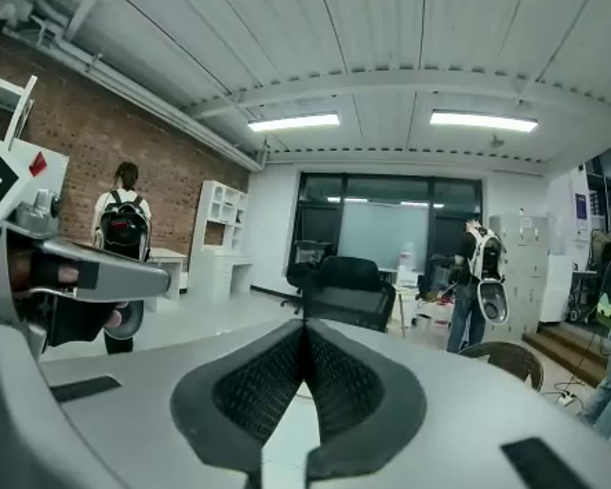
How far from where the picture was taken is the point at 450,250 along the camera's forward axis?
10.314ft

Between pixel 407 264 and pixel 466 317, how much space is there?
1204 mm

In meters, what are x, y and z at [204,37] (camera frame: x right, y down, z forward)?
(-0.983, -1.926, 1.307)

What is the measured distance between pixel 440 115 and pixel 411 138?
1275 millimetres

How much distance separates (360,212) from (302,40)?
2893mm

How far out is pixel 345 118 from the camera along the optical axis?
252.1 cm

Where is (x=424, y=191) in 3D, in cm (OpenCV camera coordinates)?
(213.3, -91.1, 335.9)

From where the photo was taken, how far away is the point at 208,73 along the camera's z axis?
1823 millimetres

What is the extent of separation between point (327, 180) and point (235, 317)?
2.99 metres

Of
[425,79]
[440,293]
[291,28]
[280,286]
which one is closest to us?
[291,28]

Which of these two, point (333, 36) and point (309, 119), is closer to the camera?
point (333, 36)

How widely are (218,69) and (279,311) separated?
3.30 meters

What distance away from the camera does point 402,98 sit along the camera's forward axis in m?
1.91

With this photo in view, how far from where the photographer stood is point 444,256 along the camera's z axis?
3173 mm

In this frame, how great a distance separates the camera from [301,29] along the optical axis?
4.037 ft

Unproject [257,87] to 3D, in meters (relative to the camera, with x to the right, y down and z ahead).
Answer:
(-0.598, -1.882, 2.080)

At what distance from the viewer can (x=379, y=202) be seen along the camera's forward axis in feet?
11.96

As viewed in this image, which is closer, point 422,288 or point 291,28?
point 291,28

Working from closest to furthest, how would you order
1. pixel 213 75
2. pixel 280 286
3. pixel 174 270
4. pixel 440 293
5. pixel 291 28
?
pixel 291 28, pixel 213 75, pixel 174 270, pixel 440 293, pixel 280 286

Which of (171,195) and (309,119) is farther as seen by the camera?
(171,195)

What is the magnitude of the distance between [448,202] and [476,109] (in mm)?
1757

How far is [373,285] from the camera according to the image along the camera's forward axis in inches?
43.48

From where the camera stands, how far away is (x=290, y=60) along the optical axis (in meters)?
1.61
